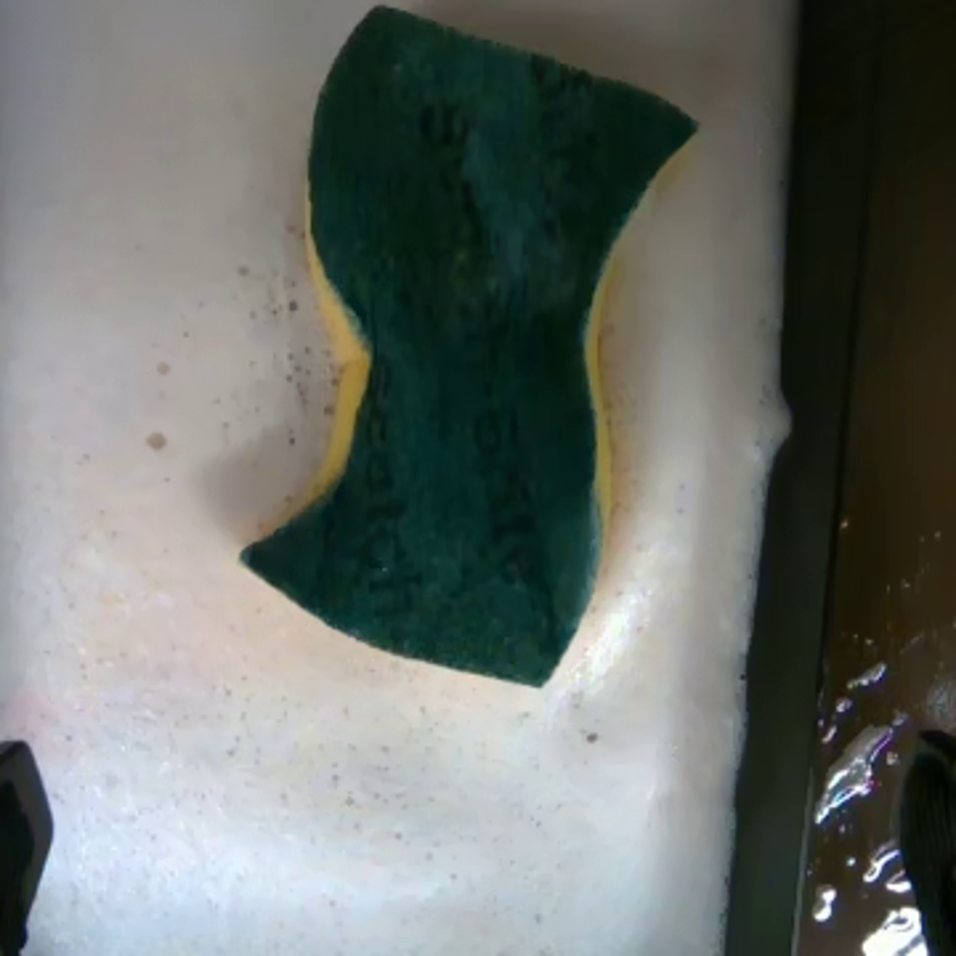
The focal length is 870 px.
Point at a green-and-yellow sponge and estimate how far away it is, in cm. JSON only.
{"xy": [463, 346], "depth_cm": 16.4}
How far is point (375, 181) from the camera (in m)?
0.159
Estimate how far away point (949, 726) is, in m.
0.213
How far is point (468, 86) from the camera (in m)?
0.157
